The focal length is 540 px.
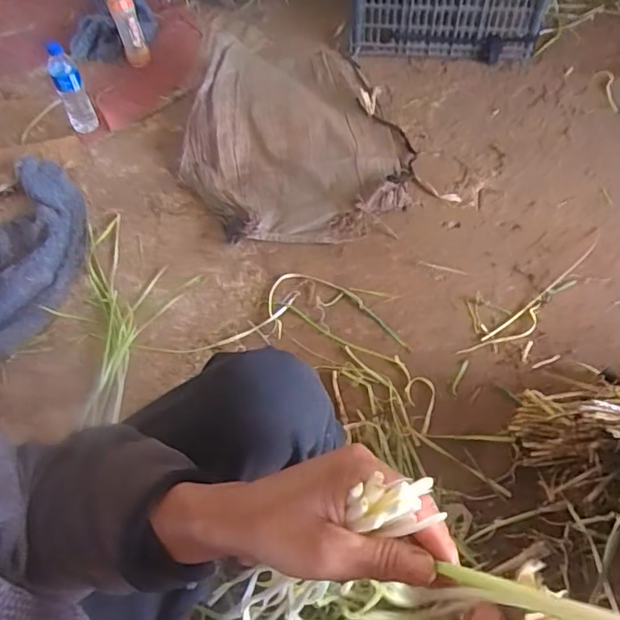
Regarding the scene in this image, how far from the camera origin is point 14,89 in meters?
1.508

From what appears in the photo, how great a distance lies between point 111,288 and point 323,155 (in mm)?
556

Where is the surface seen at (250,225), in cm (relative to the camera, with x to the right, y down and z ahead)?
(-12.3, -17.3, 110.3)

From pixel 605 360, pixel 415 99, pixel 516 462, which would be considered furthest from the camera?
pixel 415 99

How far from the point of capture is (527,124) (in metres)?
1.340

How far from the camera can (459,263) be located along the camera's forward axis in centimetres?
106.5

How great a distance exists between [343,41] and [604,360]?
1102 mm

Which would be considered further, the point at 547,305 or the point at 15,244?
the point at 15,244

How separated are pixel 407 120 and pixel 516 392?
2.497ft

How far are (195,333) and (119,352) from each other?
141 millimetres

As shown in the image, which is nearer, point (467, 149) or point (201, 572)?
point (201, 572)

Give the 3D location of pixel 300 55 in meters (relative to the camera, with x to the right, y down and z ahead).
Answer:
(-0.025, -0.683, 1.442)

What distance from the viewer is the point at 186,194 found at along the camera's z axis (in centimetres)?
120.1

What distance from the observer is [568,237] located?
1.110 m

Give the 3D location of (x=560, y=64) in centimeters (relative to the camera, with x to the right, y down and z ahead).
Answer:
(66.5, -65.3, 142.9)

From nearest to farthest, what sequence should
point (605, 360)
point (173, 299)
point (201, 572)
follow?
point (201, 572) < point (605, 360) < point (173, 299)

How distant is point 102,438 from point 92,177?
3.435 feet

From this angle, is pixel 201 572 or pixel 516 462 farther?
pixel 516 462

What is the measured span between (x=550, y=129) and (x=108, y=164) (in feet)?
3.540

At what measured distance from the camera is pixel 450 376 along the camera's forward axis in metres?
0.917

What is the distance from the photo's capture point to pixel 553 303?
1.003 m

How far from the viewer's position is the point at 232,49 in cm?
133.9

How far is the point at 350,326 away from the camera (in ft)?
3.261
